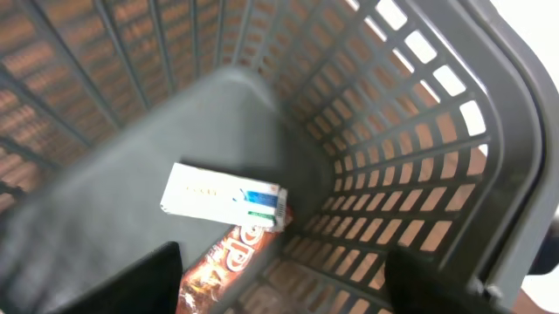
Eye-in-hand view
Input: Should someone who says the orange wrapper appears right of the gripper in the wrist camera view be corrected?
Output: Yes.
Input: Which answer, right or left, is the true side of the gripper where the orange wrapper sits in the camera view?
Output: Left.
